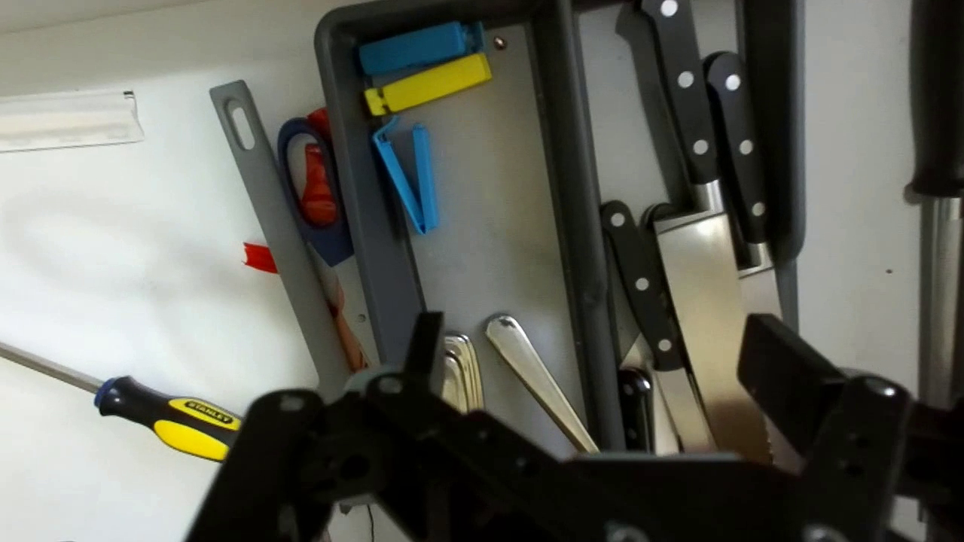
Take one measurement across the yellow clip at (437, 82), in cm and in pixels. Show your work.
Actual size ≈ 6.4 cm
Opposite edges: (368, 106), (489, 65)
Size in pixels = √((489 − 368)² + (106 − 65)²) = 128 px
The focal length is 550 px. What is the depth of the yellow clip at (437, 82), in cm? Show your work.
Depth = focal length × actual size / size in pixels = 550 × 6.4 / 128 = 27.5 cm
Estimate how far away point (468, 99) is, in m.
0.291
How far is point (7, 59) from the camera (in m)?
0.288
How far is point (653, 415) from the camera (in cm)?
33.4
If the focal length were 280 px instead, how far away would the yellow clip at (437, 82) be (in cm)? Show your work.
Depth = focal length × actual size / size in pixels = 280 × 6.4 / 128 = 14.0 cm
